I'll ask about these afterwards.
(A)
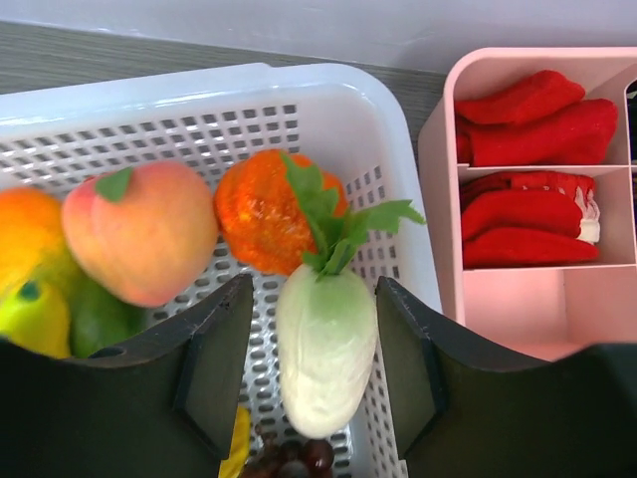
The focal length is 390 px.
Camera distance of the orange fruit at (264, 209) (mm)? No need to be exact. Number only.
205

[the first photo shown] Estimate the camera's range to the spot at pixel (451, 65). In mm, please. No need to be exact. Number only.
286

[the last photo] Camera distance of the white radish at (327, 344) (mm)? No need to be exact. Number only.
195

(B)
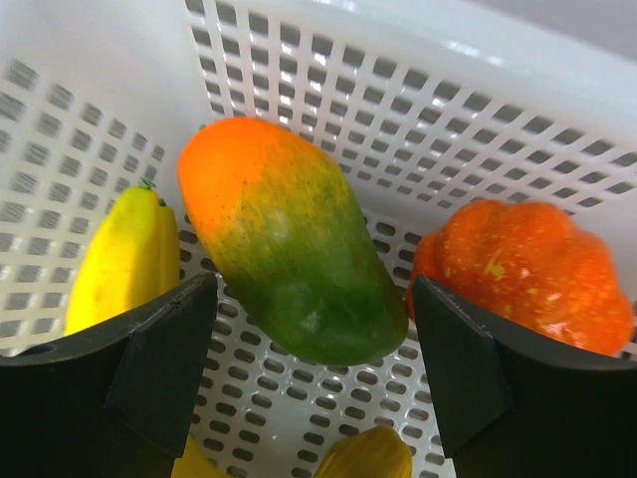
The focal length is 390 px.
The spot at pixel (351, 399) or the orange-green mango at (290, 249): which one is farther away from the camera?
spot at pixel (351, 399)

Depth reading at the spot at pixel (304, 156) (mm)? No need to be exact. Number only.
149

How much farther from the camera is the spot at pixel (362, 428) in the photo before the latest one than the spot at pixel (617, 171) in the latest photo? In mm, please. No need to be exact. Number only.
144

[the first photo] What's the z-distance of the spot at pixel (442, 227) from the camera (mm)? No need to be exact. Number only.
224

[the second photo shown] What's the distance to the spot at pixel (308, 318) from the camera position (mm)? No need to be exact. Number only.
145

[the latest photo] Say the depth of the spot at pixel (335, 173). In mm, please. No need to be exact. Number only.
156

